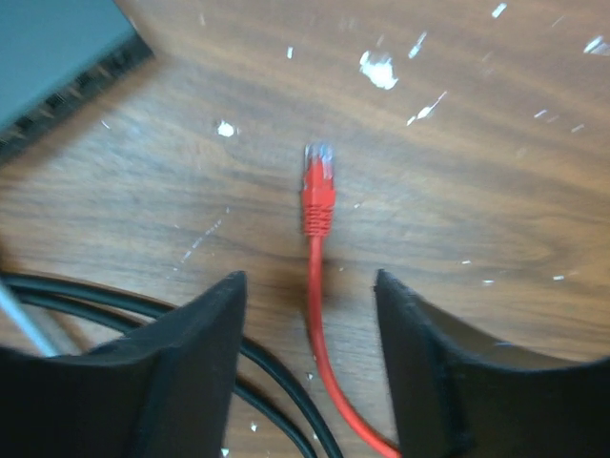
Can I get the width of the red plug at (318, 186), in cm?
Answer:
About 1.4 centimeters, judging by the image.
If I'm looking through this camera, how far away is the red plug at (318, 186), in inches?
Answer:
Roughly 6.7 inches.
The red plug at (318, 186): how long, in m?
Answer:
Best guess, 0.045 meters.
